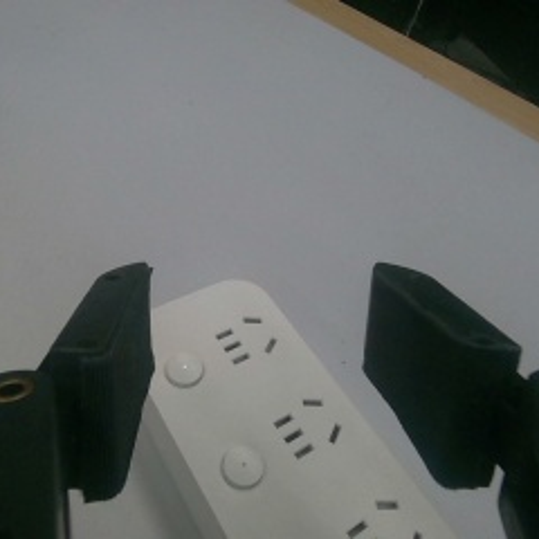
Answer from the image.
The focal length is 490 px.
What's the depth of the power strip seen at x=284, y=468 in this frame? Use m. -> Somewhere near 0.169 m.
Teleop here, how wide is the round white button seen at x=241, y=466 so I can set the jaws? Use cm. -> I'd put it at 1.4 cm.
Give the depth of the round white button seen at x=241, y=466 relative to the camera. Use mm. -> Close to 167 mm.
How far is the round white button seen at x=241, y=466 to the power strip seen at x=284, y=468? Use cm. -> Just about 1.5 cm.
